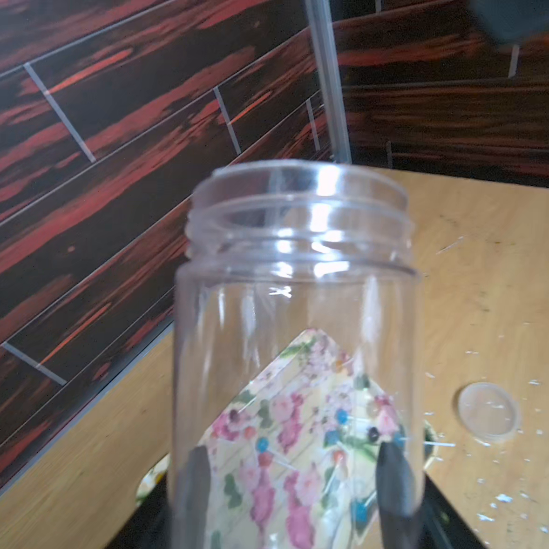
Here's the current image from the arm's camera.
Input: With pixel x growing to the right, is the x of the frosted plastic lid minus the x of the jar positive or negative?
Output: Positive.
Input: Seen from the camera, which direction should I sweep my arm to get from the jar over to the frosted plastic lid: left or right?
Output: Right.
Input: Towing the jar and the frosted plastic lid away from the lens together, is the frosted plastic lid the trailing one?
Output: No.
Input: If the camera may only move in a straight line, which of the jar or the frosted plastic lid is the shorter trip to bump?
Output: The jar.
